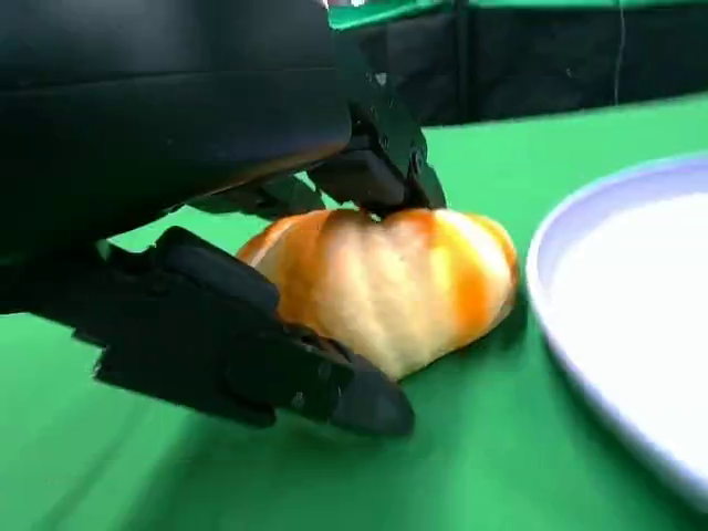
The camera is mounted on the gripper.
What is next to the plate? The bread-like item held by the gripper is next to the plate.
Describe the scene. A black robotic gripper is closed around an orange-and-cream bread-like item above a green surface. A pale round dish with a white inside is partly visible at the right. Dark panels with green along the top are in the background.
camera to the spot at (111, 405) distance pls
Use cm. 15.3
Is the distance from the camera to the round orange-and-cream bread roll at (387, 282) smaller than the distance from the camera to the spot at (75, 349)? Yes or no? Yes.
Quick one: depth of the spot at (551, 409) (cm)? 11.9
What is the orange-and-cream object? A bread roll, possibly a toy
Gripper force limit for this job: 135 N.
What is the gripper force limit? 135 N
